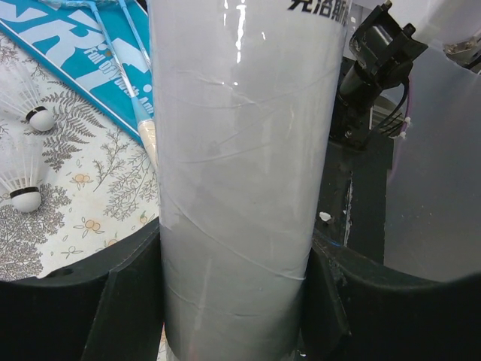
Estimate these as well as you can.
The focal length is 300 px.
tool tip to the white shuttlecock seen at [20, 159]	320 mm.
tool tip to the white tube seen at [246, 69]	92 mm.
